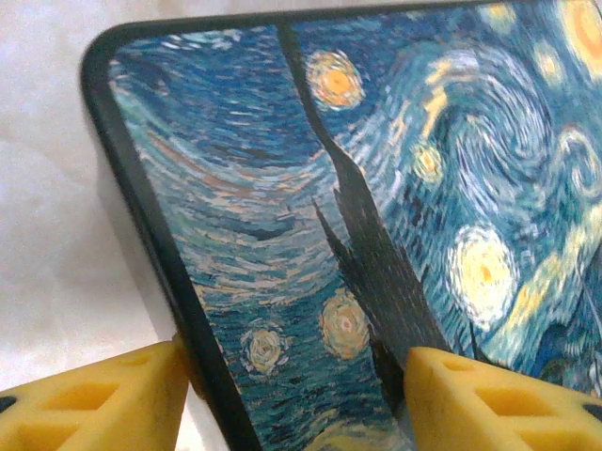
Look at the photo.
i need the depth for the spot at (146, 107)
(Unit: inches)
3.0 inches.

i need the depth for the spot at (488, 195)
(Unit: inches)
4.7 inches.

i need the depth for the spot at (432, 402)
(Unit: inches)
3.0 inches.

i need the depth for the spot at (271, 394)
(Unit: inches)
3.1 inches.

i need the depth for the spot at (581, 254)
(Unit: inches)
5.5 inches.

